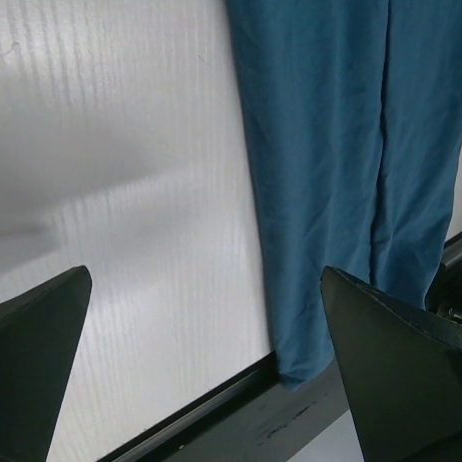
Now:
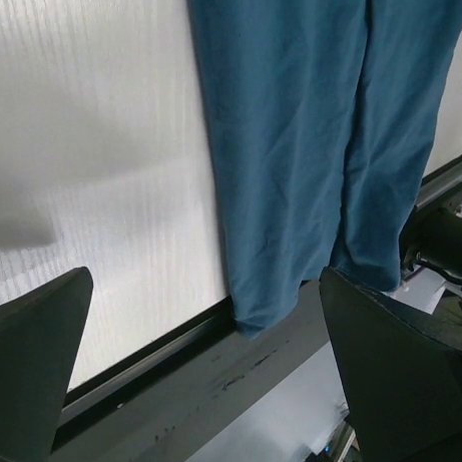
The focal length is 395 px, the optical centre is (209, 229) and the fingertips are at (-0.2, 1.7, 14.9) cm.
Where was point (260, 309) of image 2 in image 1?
[301, 363]
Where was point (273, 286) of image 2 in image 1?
[311, 343]
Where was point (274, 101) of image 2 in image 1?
[309, 198]
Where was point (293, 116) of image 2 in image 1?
[325, 207]
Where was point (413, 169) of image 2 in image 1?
[435, 237]
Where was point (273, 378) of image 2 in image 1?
[313, 429]
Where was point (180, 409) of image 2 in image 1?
[230, 454]
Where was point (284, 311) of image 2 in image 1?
[321, 365]
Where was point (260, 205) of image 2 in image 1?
[299, 276]
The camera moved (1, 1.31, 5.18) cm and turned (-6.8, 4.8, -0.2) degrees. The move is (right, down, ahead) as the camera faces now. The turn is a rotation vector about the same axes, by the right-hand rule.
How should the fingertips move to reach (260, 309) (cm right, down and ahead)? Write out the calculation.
Same point in image 1: (301, 363)
Lens distortion: small
Without the rotation = (301, 363) rotated by (6.8, -4.8, 0.2) degrees = (264, 311)
Parallax in x = 264 - 260 = 4 px, too small to triangulate
Depth ≈ 26.7 cm
Right of the camera = (x - centre x) * depth / focal length = (260 - 209) * 26.7 / 395 = 3.4 cm
Down from the camera = (y - centre y) * depth / focal length = (309 - 229) * 26.7 / 395 = 5.4 cm
Offset = (right, down, depth) - fingertips = (3.4, 5.4, 26.7) - (-0.2, 1.7, 14.9) = (3.6, 3.7, 11.8) cm
Between the fingers? no
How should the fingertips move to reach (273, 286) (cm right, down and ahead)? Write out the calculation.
Same point in image 1: (311, 343)
Lens distortion: small
Without the rotation = (311, 343) rotated by (6.8, -4.8, 0.2) degrees = (274, 292)
Parallax in y = 292 - 286 = 6 px, too small to triangulate
Depth ≈ 26.1 cm
Right of the camera = (x - centre x) * depth / focal length = (273 - 209) * 26.1 / 395 = 4.2 cm
Down from the camera = (y - centre y) * depth / focal length = (286 - 229) * 26.1 / 395 = 3.8 cm
Offset = (right, down, depth) - fingertips = (4.2, 3.8, 26.1) - (-0.2, 1.7, 14.9) = (4.4, 2.1, 11.2) cm
Between the fingers? no
